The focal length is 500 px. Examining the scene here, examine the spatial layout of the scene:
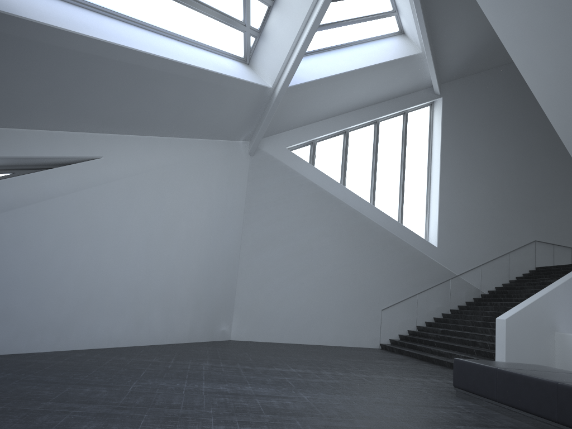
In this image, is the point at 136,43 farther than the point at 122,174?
No

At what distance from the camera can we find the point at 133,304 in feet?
34.2

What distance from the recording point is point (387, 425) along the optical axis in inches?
205

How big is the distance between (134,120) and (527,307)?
9.15m

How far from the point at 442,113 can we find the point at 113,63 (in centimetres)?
1387

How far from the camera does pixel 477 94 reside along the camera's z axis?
20040 millimetres

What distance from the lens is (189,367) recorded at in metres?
8.12

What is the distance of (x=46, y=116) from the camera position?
27.6 ft

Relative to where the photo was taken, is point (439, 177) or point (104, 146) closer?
point (104, 146)

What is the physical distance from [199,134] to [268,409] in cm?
863

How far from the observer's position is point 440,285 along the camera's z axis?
59.0ft

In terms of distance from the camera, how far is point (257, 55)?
13536mm

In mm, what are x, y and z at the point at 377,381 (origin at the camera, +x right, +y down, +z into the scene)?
(1555, 2849, 8436)

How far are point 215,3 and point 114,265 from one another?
6136 millimetres

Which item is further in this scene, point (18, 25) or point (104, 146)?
point (104, 146)

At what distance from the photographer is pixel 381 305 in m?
16.8

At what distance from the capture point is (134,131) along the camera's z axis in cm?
1056

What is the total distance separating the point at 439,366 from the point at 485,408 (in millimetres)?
5652

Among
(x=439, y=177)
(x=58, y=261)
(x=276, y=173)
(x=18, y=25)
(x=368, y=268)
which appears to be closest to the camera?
(x=18, y=25)

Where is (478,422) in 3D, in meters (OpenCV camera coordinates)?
(2.26, 2.43, 5.81)

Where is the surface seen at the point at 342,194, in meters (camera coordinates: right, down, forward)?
(1.90, -0.69, 16.64)

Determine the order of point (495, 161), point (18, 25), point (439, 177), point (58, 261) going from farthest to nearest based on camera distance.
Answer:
point (495, 161)
point (439, 177)
point (58, 261)
point (18, 25)

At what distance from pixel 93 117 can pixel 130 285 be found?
3500 mm
